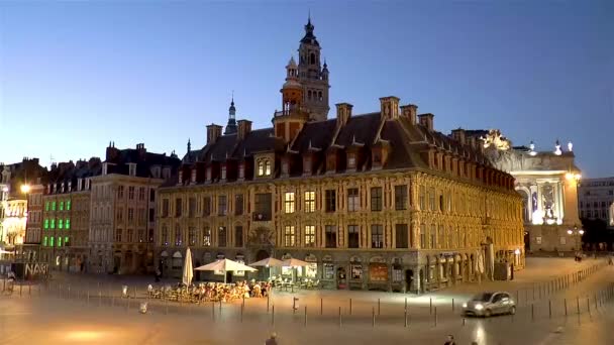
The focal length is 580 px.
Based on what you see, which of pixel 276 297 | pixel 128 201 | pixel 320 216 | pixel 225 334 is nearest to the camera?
pixel 225 334

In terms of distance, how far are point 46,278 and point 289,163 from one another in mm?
25267

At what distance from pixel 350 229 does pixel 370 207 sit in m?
2.72

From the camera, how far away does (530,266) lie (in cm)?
7531

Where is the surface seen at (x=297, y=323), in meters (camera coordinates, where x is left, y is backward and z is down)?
(0.46, -28.03, 7.30)

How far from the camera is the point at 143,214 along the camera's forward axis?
77875mm

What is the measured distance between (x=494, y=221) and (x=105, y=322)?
4781cm

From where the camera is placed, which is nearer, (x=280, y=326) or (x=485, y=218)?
(x=280, y=326)

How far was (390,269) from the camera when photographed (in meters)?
46.8

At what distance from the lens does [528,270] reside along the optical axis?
223ft

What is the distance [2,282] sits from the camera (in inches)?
2105

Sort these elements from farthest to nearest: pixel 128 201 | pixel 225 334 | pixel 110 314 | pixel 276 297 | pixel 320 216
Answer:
pixel 128 201 → pixel 320 216 → pixel 276 297 → pixel 110 314 → pixel 225 334

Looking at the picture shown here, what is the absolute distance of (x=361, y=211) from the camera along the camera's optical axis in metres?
48.8

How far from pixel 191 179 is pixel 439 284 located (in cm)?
2966

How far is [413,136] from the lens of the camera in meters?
51.9

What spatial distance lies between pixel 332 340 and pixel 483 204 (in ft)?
138

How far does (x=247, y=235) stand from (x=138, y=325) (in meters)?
29.6

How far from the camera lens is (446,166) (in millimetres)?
51969

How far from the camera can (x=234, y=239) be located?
2281 inches

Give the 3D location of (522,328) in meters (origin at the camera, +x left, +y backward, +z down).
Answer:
(-9.91, -26.66, 7.17)

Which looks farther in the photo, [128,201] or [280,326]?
[128,201]

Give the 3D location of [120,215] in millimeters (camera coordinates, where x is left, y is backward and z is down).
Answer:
(24140, -75125, 5561)

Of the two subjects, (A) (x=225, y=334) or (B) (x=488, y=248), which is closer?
(A) (x=225, y=334)
